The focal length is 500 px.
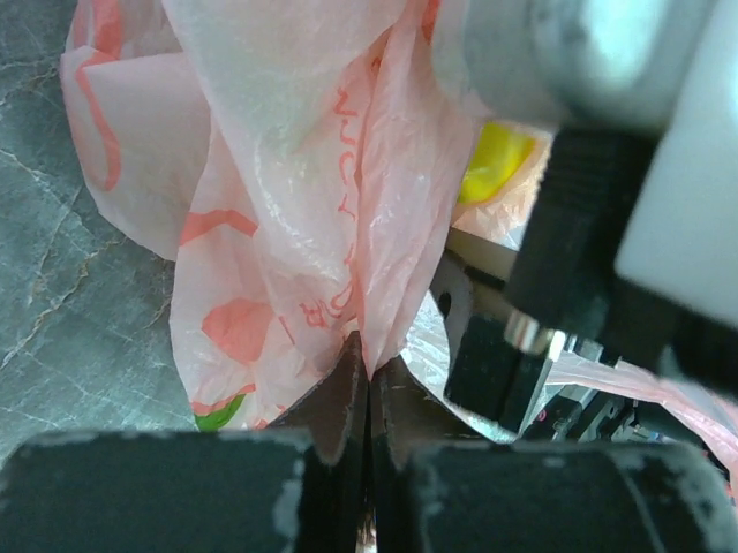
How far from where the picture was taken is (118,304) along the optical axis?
15.6cm

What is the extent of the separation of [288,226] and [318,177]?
12mm

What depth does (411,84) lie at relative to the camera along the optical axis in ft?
0.362

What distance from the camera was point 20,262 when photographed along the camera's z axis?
138mm

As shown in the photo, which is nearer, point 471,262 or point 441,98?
point 441,98

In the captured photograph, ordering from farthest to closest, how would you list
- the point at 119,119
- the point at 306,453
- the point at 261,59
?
the point at 119,119 → the point at 261,59 → the point at 306,453

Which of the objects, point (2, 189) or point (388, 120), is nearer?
point (388, 120)

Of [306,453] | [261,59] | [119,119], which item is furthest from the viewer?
[119,119]

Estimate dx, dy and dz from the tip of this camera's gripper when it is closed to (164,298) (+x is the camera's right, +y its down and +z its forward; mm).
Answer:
(-67, -12, 15)

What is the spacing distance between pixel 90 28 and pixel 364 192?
90mm

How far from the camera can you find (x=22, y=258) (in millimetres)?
138

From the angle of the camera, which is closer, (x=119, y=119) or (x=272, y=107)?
(x=272, y=107)

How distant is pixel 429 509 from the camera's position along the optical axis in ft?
0.101

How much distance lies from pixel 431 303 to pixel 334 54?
0.155 meters

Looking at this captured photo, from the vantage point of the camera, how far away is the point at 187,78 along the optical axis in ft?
0.409

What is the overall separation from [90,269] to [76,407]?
0.044 m

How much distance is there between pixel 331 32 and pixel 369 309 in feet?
0.196

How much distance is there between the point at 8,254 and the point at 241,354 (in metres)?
0.068

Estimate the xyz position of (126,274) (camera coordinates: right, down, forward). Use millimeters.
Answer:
(-75, -1, 155)

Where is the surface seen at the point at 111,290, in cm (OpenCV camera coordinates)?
(-7.9, 0.4, 15.4)

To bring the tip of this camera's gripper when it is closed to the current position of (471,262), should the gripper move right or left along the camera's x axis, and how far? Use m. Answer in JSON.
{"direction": "right", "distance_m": 0.028}

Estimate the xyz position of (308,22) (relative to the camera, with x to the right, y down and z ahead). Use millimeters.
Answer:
(-13, -53, 105)

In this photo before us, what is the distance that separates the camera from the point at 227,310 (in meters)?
0.140

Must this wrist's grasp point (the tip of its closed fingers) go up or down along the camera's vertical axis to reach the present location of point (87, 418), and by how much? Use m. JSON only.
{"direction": "down", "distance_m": 0.026}

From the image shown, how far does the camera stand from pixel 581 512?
0.030 meters

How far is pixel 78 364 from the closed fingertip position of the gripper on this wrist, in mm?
89

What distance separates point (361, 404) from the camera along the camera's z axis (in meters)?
0.093
